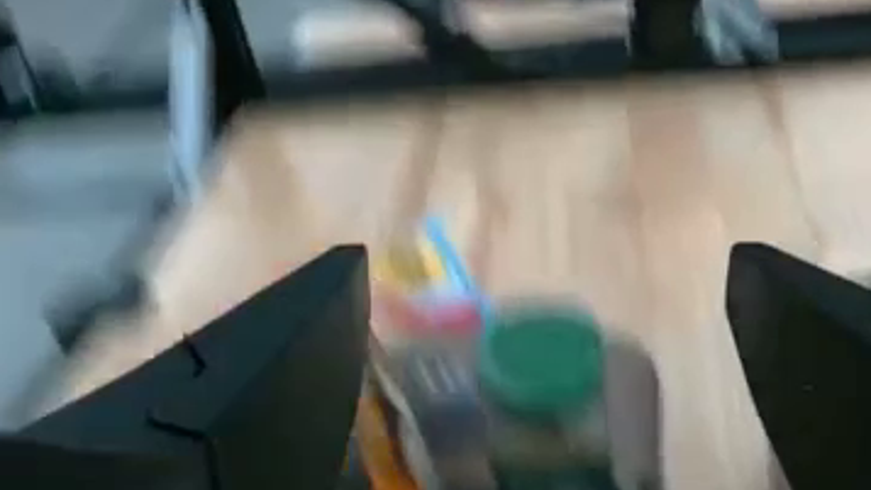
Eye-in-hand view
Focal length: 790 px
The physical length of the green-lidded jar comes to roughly 2.4 inches.
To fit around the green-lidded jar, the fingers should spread 1.5 inches.
